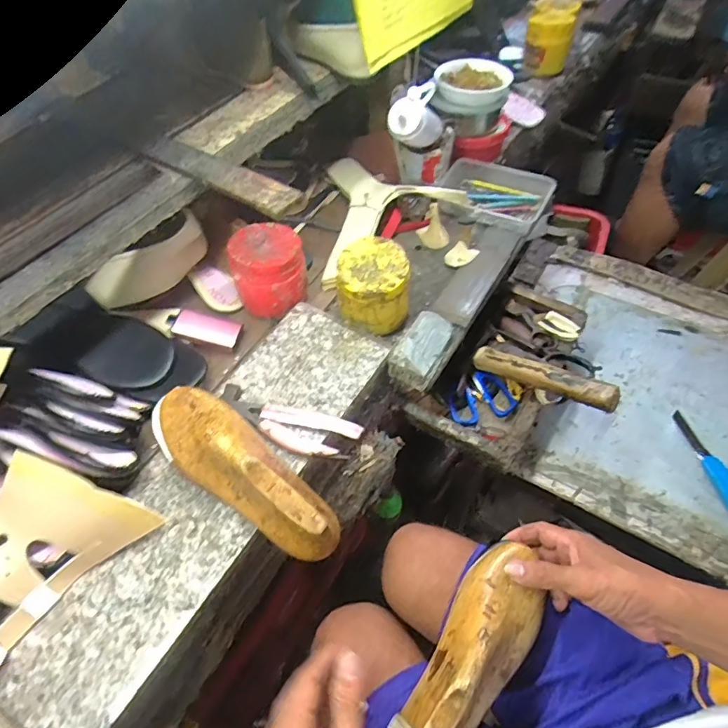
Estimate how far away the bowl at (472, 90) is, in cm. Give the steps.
Edges: (433, 78), (514, 78)
Physical size ≈ 13.4 cm
Size in the image = 514 - 433 = 81 px
Focal length ≈ 480 px
Distance = focal length * physical size / size in the image = 480 * 13.4 / 81 = 79.4 cm
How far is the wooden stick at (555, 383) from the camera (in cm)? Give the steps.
Edges: (474, 354), (619, 401)
Physical size ≈ 20.7 cm
Size in the image = sqrt((619 - 474)^2 + (401 - 354)^2) = 152 px
Distance = focal length * physical size / size in the image = 480 * 20.7 / 152 = 65.4 cm
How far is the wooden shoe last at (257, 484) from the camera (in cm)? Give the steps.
Edges: (164, 396), (325, 558)
Physical size ≈ 22.8 cm
Size in the image = sqrt((325 - 164)^2 + (558 - 396)^2) = 228 px
Distance = focal length * physical size / size in the image = 480 * 22.8 / 228 = 48.0 cm
